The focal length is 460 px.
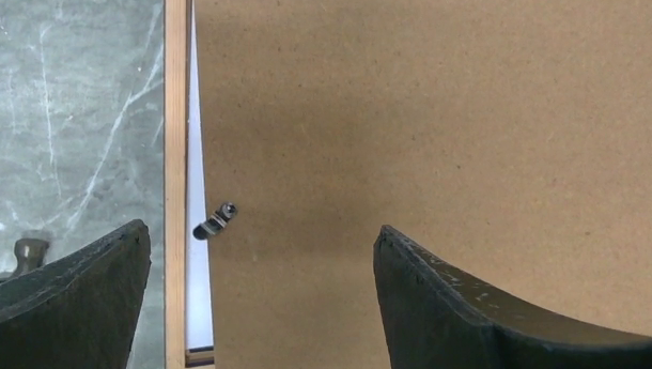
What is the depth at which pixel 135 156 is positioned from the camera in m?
0.344

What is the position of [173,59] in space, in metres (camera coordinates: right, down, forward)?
(-0.114, -0.093, 0.332)

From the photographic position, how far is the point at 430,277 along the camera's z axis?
0.100m

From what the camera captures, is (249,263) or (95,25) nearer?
(249,263)

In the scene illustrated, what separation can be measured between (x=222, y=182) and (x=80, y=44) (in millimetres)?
216

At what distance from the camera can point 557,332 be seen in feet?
0.235

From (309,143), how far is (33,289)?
0.421 feet

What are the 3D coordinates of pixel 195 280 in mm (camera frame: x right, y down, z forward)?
(-108, 79, 372)

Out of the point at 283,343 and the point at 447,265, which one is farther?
the point at 283,343

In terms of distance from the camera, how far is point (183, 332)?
361mm

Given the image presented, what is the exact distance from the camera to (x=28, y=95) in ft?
1.012

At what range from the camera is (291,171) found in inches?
7.69

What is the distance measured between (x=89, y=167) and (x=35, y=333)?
28.8cm

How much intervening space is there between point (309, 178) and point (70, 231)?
0.761 feet

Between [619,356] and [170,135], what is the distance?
32.8 centimetres

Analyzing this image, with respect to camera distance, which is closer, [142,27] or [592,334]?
[592,334]

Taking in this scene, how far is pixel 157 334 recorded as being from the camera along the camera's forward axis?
1.211 feet

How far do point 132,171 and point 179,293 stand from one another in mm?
102

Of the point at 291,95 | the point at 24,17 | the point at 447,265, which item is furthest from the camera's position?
the point at 24,17

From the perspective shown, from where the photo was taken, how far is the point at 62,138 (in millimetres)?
321

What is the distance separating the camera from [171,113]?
0.335m

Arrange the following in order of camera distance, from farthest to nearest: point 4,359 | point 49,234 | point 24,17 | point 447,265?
point 49,234 → point 24,17 → point 447,265 → point 4,359

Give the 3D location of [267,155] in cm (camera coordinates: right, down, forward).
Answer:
(-2.5, -1.2, 19.1)
